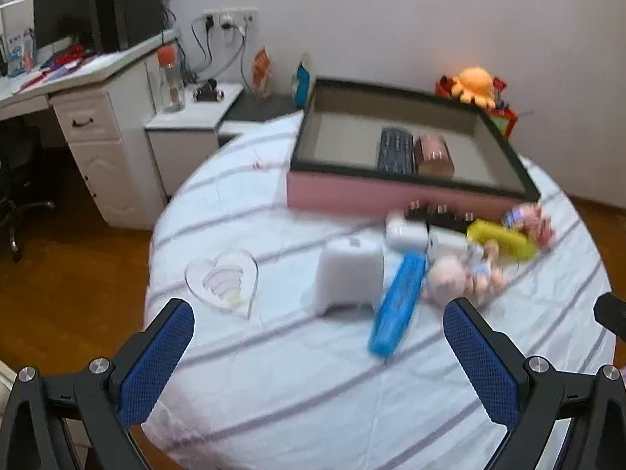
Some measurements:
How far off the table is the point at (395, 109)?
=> 1.9 cm
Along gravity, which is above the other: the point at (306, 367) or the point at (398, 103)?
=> the point at (398, 103)
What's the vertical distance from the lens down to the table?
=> 21.7 cm
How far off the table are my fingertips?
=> 10.0 cm
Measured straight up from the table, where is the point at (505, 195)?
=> 4.7 cm
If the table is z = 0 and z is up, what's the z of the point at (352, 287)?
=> 2.5 cm
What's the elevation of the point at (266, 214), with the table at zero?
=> 0.0 cm
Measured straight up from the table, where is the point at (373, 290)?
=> 2.2 cm
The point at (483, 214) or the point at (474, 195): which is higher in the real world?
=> the point at (474, 195)
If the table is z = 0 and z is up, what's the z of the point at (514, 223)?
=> 3.2 cm
